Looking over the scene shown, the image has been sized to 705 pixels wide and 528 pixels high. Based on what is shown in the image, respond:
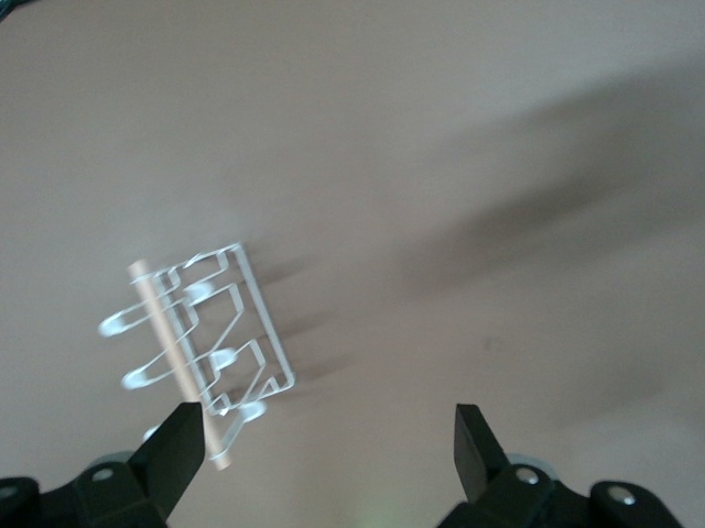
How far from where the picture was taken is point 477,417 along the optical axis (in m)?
0.139

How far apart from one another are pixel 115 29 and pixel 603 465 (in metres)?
0.971

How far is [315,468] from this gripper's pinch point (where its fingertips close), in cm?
56.4

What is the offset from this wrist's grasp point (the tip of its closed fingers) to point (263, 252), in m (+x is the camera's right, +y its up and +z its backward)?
(-0.124, 0.086, -0.459)

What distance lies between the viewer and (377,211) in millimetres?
617

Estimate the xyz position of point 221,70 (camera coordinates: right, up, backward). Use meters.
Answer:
(-0.187, 0.276, -0.591)

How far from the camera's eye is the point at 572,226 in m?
0.621

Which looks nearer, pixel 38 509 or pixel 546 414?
pixel 38 509

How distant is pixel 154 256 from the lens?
62.4 centimetres

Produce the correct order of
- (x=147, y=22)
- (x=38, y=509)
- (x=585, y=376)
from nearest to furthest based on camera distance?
1. (x=38, y=509)
2. (x=147, y=22)
3. (x=585, y=376)

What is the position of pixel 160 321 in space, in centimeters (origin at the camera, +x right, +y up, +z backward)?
(-20.9, -5.7, -45.5)

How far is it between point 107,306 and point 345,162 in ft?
1.356

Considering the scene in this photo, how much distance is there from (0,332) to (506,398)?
2.535 feet

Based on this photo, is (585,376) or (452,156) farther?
(585,376)

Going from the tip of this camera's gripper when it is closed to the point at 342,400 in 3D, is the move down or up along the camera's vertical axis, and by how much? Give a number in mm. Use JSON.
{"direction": "down", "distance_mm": 140}

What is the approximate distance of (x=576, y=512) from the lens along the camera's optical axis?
0.100 metres

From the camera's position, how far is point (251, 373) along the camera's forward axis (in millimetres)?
646

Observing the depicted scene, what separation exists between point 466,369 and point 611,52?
497 mm

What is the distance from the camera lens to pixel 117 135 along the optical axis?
602mm

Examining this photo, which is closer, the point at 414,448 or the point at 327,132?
the point at 327,132

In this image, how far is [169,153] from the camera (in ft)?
1.985

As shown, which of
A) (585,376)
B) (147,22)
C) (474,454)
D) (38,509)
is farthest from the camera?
(585,376)

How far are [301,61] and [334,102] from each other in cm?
7.3

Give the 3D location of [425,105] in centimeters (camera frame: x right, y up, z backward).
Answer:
(9.8, 23.0, -59.8)

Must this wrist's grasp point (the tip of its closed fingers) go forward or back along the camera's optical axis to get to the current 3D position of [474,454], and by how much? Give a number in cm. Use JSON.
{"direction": "back", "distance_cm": 3.7}

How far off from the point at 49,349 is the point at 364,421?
19.35 inches

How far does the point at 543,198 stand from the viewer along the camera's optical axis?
2.020 ft
